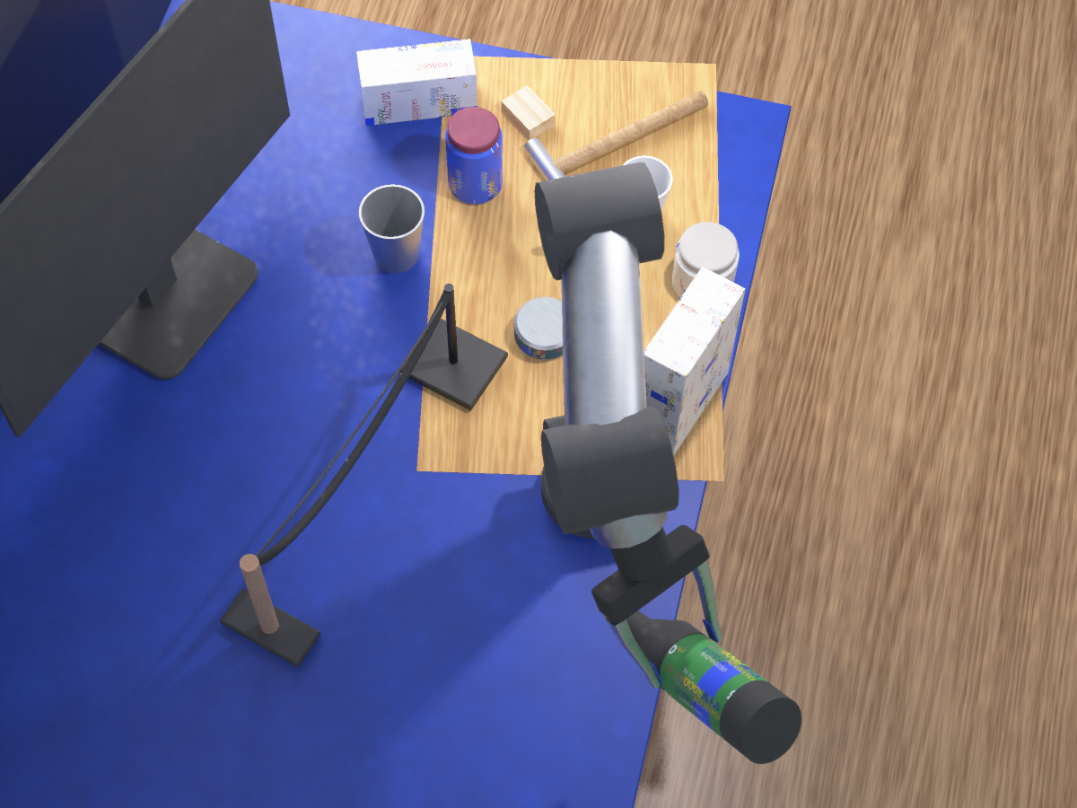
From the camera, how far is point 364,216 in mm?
2493

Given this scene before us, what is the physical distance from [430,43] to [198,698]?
1.002m

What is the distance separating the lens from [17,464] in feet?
7.886

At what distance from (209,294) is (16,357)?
36.1cm

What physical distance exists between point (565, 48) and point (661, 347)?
1.480 metres

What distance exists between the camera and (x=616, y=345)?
1.840 meters

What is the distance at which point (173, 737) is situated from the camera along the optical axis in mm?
2228

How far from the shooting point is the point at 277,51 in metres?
2.451

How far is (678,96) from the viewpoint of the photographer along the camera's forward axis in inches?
106.47

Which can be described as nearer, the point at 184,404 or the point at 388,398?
the point at 388,398

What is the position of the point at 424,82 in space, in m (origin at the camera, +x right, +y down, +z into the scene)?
(-0.164, -0.462, 2.604)

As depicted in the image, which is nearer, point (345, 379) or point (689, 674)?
point (689, 674)

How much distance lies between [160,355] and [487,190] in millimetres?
514

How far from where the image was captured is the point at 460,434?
7.974 feet

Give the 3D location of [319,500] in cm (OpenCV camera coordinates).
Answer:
(-27.0, 11.9, 223.6)

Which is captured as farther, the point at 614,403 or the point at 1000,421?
the point at 1000,421

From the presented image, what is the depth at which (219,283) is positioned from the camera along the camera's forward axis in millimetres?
2529
